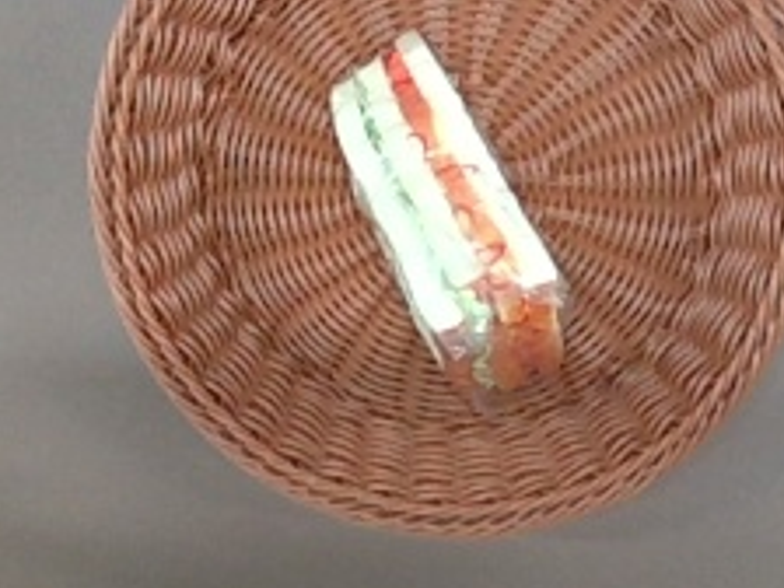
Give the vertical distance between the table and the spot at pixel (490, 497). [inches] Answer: It's 1.8 in up.
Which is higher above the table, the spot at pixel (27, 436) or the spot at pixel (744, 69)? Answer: The spot at pixel (744, 69) is higher.
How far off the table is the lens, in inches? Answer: It's 23.5 in up.
